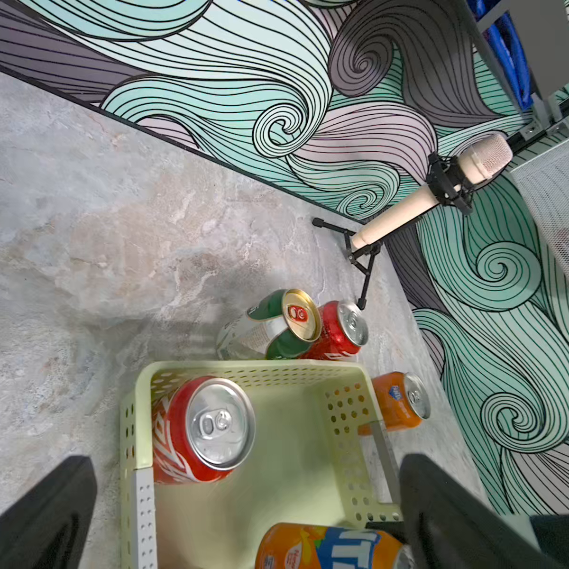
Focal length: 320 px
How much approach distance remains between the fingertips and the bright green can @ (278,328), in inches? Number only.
7.6

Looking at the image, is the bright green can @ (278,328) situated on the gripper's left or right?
right

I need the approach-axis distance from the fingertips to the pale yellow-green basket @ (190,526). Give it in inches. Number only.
3.9

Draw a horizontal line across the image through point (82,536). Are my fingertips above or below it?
above

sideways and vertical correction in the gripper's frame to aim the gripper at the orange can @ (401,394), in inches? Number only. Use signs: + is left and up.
-7.3, -7.4

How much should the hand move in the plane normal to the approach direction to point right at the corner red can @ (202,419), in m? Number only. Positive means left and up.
+0.028, -0.075

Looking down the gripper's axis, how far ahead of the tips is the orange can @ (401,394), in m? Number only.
0.224

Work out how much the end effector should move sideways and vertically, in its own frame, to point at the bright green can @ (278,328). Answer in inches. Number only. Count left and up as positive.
-1.2, -3.2

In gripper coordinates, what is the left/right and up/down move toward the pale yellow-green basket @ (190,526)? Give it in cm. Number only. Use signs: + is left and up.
+4.9, -21.2

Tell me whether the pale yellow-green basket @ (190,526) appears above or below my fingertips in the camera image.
below

